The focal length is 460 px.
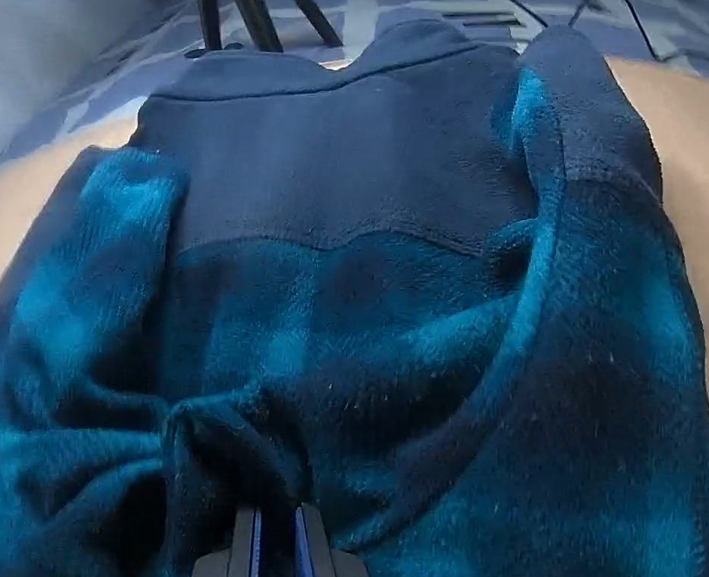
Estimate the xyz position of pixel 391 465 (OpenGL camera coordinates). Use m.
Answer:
(0.010, -0.043, -0.110)

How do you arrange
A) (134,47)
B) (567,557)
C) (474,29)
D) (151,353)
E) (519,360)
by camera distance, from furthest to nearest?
(134,47)
(474,29)
(151,353)
(519,360)
(567,557)

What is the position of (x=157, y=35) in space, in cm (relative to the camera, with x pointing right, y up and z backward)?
(-24.3, 37.0, -54.6)

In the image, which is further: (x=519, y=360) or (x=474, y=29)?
(x=474, y=29)

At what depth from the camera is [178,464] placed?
0.105 meters

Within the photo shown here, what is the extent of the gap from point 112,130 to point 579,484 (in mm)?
380

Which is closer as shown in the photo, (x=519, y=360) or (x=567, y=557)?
(x=567, y=557)

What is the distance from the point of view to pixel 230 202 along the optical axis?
0.193m

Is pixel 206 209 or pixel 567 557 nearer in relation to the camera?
pixel 567 557

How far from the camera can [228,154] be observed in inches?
8.51

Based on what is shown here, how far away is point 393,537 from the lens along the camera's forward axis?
101mm

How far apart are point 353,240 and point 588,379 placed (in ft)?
0.310

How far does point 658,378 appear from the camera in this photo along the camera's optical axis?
0.307ft

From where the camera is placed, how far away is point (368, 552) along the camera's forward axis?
9.9cm

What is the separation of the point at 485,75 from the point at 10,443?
0.260 metres

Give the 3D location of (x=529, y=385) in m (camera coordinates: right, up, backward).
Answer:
(0.043, -0.021, -0.106)

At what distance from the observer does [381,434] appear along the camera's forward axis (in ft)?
0.373

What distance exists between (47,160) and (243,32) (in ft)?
0.781

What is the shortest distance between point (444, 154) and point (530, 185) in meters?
0.037

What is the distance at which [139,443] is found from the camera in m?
0.115

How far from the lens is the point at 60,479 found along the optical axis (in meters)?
0.106

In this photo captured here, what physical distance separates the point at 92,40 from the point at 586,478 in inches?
31.29

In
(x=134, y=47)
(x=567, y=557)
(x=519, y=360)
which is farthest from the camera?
(x=134, y=47)
